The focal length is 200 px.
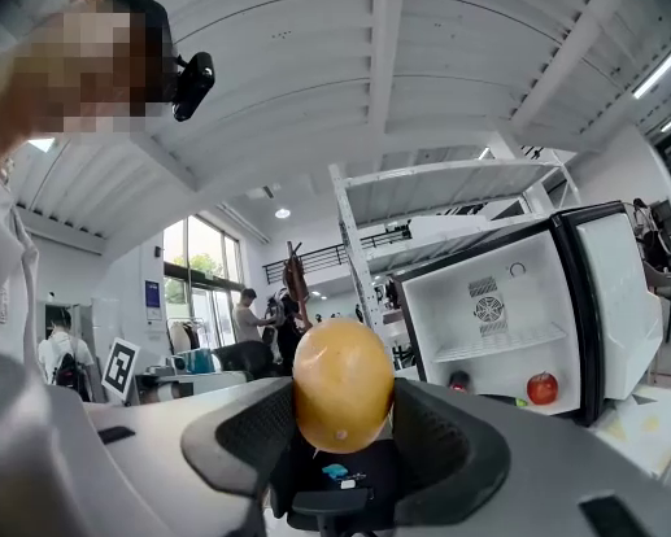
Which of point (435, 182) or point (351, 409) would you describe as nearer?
point (351, 409)

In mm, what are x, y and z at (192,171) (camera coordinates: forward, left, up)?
(1641, 1432, 986)

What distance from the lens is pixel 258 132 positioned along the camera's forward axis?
60.22 inches

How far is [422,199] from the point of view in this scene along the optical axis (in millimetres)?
1355

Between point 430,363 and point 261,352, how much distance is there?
29.87 inches

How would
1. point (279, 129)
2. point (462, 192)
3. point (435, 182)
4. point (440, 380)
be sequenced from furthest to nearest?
point (279, 129)
point (462, 192)
point (435, 182)
point (440, 380)

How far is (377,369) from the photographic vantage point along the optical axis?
0.301 ft

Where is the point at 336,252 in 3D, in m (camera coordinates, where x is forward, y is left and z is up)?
(6.346, -0.040, 0.529)

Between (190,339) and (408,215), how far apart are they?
3.760 m

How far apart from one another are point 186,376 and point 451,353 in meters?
0.610

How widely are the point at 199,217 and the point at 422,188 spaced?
5.305 metres

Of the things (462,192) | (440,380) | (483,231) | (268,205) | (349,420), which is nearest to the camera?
(349,420)

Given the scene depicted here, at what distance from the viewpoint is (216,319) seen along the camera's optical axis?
4.291 meters

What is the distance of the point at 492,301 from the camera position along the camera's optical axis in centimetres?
50.6

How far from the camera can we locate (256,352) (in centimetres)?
84.9

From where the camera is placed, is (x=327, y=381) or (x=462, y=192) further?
(x=462, y=192)

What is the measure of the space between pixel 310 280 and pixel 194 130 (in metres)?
5.237

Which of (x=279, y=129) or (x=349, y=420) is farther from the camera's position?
(x=279, y=129)

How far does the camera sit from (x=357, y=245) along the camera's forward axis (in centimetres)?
92.3

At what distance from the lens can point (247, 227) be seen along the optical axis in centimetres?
583.8

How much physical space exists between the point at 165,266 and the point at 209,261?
1.500 metres

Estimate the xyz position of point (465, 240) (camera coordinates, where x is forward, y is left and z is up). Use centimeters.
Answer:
(104.2, -77.5, 17.6)

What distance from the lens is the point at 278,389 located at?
0.259 ft
